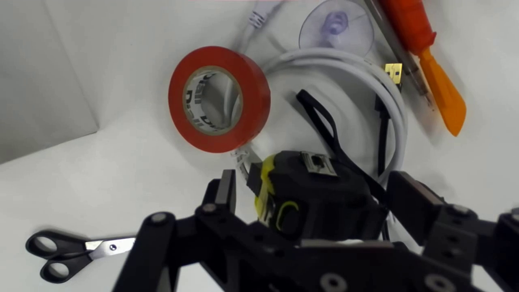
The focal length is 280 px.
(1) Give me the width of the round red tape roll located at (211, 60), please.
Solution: 2.6in
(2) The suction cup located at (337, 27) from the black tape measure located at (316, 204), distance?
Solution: 4.5in
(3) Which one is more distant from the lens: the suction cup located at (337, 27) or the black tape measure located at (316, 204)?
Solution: the suction cup
